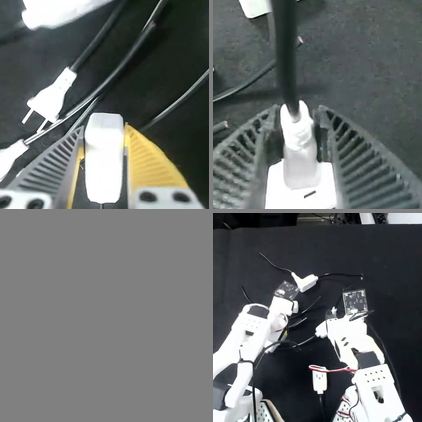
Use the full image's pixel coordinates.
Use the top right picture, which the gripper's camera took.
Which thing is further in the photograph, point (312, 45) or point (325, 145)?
point (312, 45)

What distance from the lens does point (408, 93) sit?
0.209m

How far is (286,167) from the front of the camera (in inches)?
5.09

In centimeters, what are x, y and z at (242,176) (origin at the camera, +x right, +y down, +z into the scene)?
(-2.0, 1.9, 9.8)

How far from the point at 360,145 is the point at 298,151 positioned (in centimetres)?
2.4

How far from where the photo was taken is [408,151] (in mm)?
196

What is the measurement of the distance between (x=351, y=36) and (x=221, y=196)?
0.157 metres

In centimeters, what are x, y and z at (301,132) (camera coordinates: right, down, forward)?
(-0.5, 0.9, 11.9)

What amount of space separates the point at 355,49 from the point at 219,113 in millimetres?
90

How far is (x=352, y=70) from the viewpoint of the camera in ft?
0.712

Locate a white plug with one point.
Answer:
[298,180]

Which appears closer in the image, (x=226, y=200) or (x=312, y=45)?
(x=226, y=200)

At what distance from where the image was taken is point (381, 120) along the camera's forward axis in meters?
0.204

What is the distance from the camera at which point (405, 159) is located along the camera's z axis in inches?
7.68

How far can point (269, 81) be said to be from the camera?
21.9 centimetres

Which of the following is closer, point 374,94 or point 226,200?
point 226,200

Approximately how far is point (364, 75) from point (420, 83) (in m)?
0.033

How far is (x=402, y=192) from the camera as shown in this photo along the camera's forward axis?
0.091 meters
